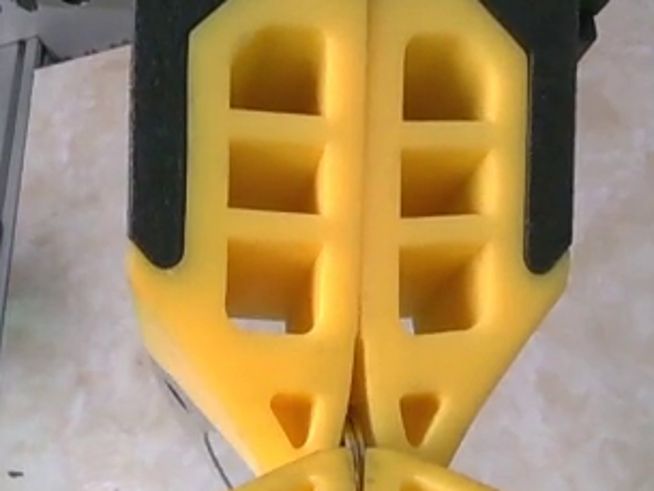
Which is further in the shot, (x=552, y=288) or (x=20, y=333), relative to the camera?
(x=20, y=333)

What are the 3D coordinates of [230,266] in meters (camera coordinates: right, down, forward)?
(-0.011, 0.002, 0.101)

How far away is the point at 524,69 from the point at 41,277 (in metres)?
0.55

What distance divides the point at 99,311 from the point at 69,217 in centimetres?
9.7

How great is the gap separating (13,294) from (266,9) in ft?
1.80

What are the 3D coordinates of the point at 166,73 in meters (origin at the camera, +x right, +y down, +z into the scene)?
(-0.018, -0.019, 0.094)

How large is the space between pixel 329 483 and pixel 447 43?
52 millimetres

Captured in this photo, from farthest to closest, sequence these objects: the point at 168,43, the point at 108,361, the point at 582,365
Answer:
1. the point at 108,361
2. the point at 582,365
3. the point at 168,43

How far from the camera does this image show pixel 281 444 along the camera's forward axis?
9.9cm

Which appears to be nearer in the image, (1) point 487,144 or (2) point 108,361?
(1) point 487,144

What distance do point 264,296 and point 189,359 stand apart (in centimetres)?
1.7

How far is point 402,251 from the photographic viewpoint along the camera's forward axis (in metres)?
0.10

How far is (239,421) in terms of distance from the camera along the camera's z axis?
0.10 m

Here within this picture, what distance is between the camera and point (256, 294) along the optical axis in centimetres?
10.8

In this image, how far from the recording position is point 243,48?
96 millimetres

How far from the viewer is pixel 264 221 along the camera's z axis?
96mm

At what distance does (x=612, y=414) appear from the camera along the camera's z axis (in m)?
0.46

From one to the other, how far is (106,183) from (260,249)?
57.4 centimetres

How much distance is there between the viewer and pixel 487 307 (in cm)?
10.1

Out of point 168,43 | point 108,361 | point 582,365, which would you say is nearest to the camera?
point 168,43

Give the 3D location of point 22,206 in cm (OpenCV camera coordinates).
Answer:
(-23.1, -3.0, 64.9)

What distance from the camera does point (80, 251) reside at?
2.001 feet

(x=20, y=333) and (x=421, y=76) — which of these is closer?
(x=421, y=76)
